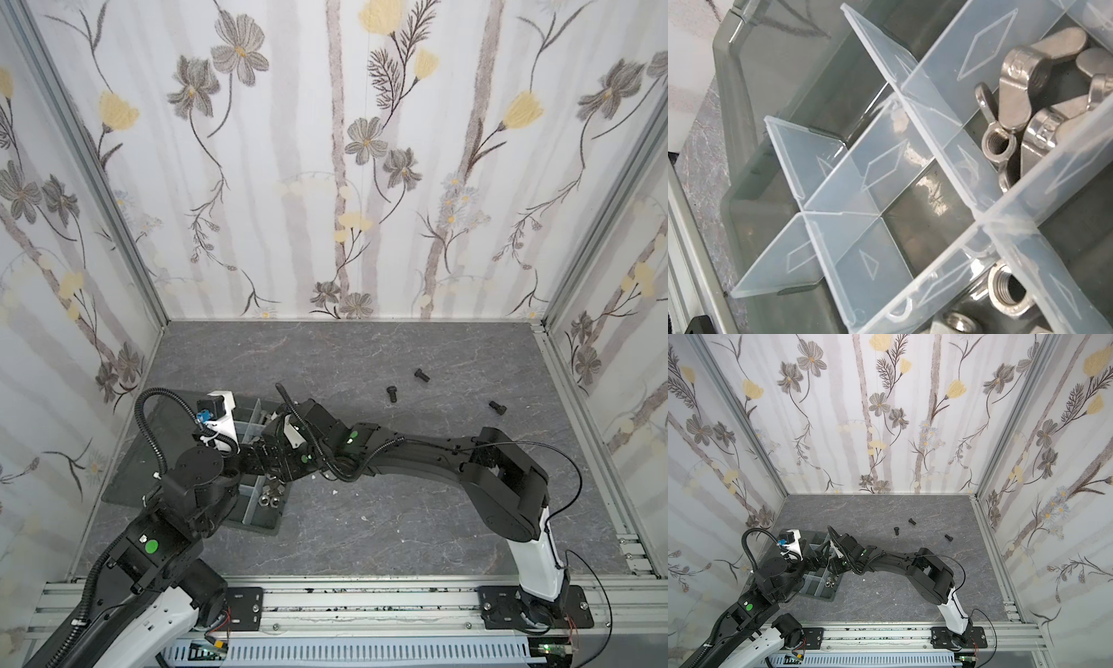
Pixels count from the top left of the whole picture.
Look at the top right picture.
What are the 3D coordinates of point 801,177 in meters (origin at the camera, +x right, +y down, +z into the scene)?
(-0.044, 0.005, 0.191)

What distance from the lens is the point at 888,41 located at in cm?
19.4

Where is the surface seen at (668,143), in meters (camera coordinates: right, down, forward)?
(-0.259, -0.024, 0.471)

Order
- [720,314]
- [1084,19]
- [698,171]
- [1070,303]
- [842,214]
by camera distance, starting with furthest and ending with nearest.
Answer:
[698,171]
[720,314]
[842,214]
[1084,19]
[1070,303]

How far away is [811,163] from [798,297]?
85 millimetres

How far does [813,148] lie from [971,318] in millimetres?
128

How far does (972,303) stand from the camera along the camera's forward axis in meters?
0.17

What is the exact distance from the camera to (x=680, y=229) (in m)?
0.40

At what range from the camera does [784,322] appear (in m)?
0.21

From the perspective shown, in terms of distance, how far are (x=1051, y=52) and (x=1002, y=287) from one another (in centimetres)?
10.2

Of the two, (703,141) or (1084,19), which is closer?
(1084,19)

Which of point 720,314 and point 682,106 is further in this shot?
point 682,106

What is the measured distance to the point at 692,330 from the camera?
331mm

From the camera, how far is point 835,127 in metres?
0.24

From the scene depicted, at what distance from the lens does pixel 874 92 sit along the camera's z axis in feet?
0.76

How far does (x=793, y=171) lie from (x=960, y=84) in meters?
0.10

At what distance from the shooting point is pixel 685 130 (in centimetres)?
47.2
